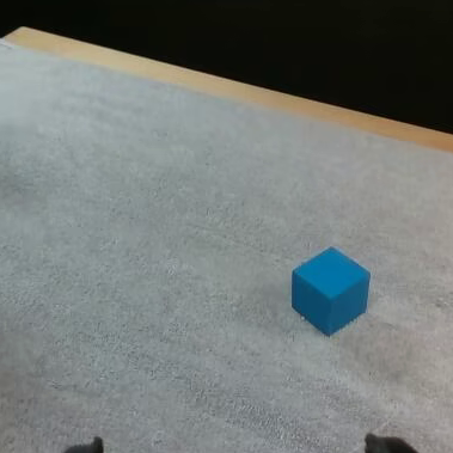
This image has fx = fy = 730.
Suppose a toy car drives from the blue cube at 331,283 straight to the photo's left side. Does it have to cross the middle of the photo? Yes.
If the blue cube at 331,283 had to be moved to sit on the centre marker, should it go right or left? Left.
